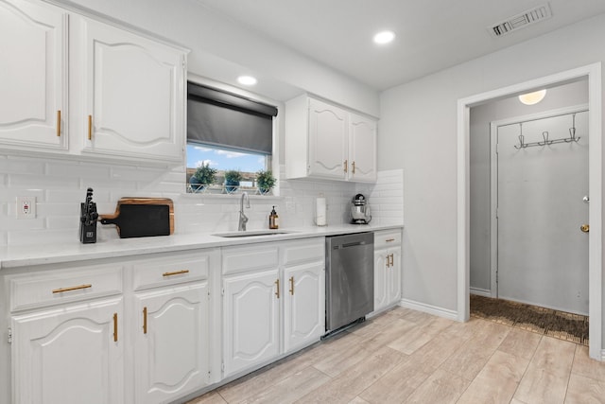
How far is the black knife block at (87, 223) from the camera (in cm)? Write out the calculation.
Edges: (90, 202), (87, 244)
Real size: about 23.4 cm
Size in the image = sqrt((90 - 87)^2 + (244 - 202)^2) = 42 px
Focal length: about 290 px
Depth = focal length * real size / size in the image = 290 * 23.4 / 42 = 161.6 cm
